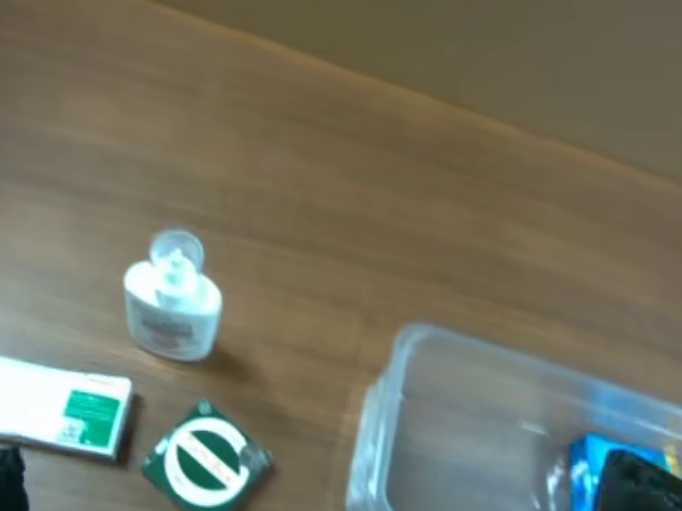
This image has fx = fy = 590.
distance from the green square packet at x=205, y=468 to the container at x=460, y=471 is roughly 19.8 centimetres
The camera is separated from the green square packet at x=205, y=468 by 39.0 centimetres.
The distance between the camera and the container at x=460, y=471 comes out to 45.6 centimetres.
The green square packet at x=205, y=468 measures 6.9 centimetres across.
